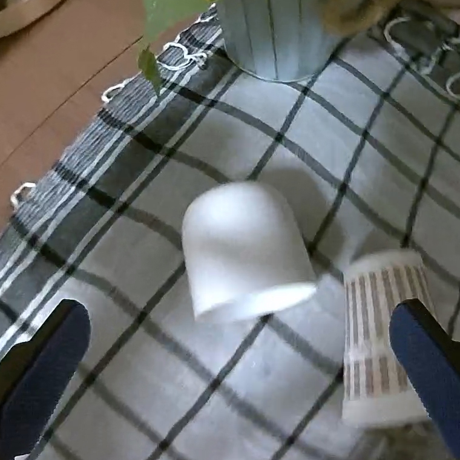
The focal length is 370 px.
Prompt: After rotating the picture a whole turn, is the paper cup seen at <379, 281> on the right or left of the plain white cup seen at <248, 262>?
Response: Right.

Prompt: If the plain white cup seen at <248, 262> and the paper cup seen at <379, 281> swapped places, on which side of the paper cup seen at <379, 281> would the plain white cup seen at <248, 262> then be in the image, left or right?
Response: Right.

